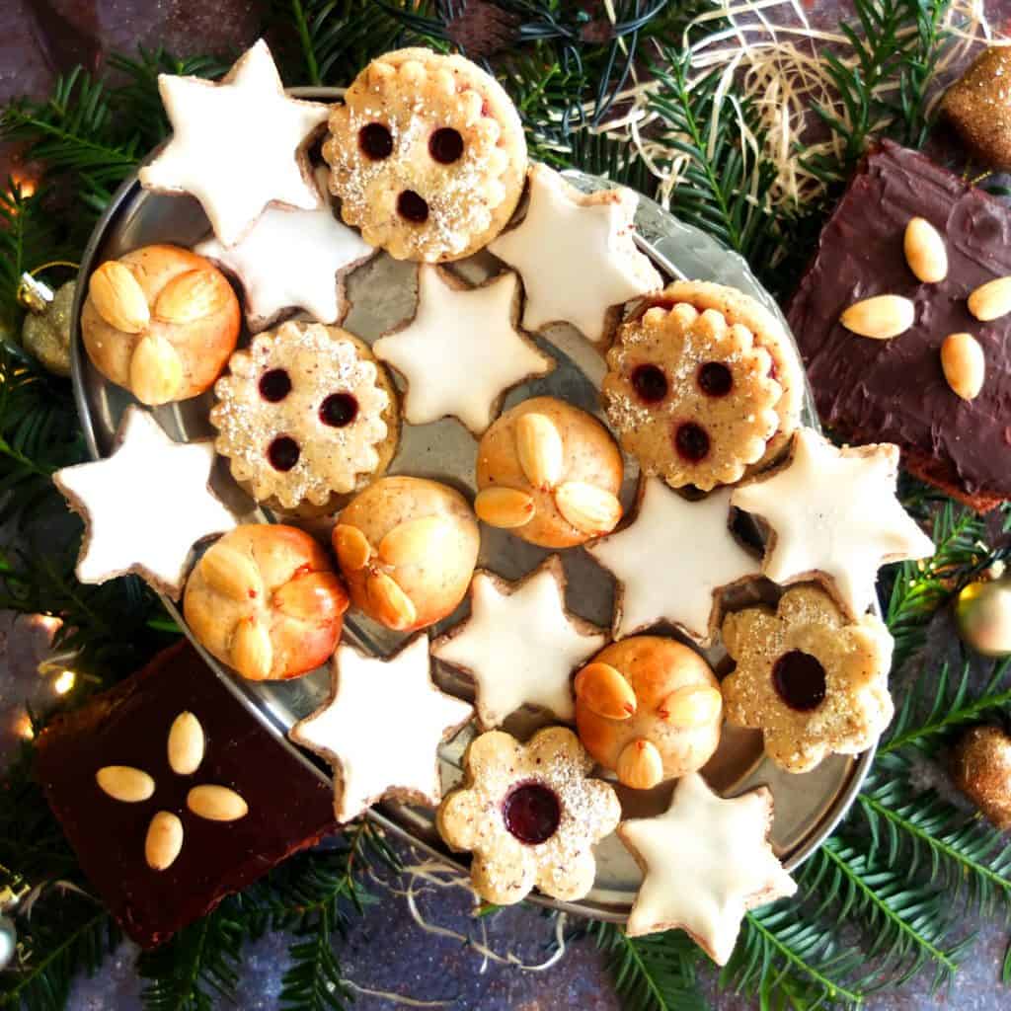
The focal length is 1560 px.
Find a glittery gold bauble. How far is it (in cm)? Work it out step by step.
Location: (50, 332)
Opposite edges: (46, 367), (57, 288)
Apparent size = sqrt((57 - 46)**2 + (367 - 288)**2) = 80 px
True size ~ 2.4 cm
Distance from the camera = focal length * true size / apparent size = 1560 * 2.4 / 80 = 46.8 cm
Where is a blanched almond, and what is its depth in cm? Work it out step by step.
Location: (880, 317)
Opposite edges: (839, 322), (915, 312)
Apparent size = sqrt((915 - 839)**2 + (322 - 312)**2) = 77 px
True size ~ 2.2 cm
Distance from the camera = focal length * true size / apparent size = 1560 * 2.2 / 77 = 44.6 cm
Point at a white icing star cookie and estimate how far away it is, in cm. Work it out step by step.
Location: (237, 143)
Opposite edges: (220, 239), (261, 38)
Apparent size = sqrt((261 - 220)**2 + (239 - 38)**2) = 205 px
True size ~ 5.7 cm
Distance from the camera = focal length * true size / apparent size = 1560 * 5.7 / 205 = 43.4 cm
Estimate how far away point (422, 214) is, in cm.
43.6
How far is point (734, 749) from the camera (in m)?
0.447
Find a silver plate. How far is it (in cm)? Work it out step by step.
Location: (503, 550)
Opposite edges: (132, 180), (794, 866)
Apparent size = sqrt((794 - 132)**2 + (866 - 180)**2) = 953 px
True size ~ 27.4 cm
Distance from the camera = focal length * true size / apparent size = 1560 * 27.4 / 953 = 44.9 cm
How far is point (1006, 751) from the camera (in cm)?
48.2
